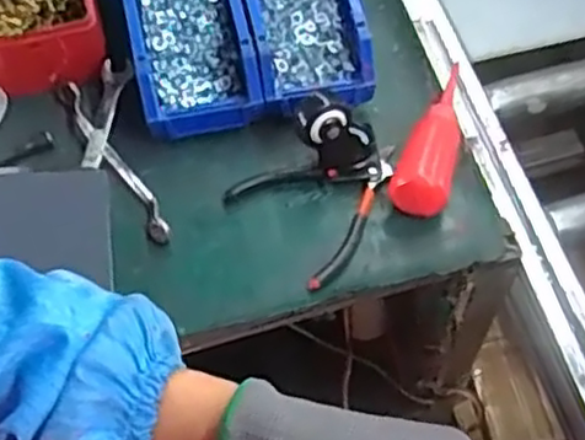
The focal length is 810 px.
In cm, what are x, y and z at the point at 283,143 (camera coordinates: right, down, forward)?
(-0.7, -7.0, 74.4)

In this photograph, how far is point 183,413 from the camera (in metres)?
0.35

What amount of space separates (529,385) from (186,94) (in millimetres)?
636

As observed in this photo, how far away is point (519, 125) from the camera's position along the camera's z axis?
1.13 meters

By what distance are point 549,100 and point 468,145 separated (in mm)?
143

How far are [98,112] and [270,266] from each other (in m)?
0.22

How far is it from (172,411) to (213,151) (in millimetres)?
423

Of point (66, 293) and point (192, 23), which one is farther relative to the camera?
point (192, 23)

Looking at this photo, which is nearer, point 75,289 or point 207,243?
point 75,289

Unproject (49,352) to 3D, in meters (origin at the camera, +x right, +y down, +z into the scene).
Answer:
(-0.100, 0.055, 0.346)

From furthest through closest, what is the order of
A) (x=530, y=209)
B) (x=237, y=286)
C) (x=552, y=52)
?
(x=552, y=52)
(x=530, y=209)
(x=237, y=286)

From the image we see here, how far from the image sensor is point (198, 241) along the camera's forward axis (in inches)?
27.66

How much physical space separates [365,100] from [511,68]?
186 millimetres

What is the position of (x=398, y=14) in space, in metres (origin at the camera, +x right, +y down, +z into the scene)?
(0.112, -0.214, 0.847)

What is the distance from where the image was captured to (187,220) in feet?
2.32

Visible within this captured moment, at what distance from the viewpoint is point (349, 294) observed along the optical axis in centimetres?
66.7

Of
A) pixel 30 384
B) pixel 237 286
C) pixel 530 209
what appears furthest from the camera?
pixel 530 209

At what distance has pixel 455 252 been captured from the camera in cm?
67.3

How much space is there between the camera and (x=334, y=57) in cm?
75.6

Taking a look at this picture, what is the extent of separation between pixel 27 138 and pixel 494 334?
690 mm

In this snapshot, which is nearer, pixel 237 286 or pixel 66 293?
pixel 66 293

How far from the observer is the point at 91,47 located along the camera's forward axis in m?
0.78

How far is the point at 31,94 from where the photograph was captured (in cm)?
78.4
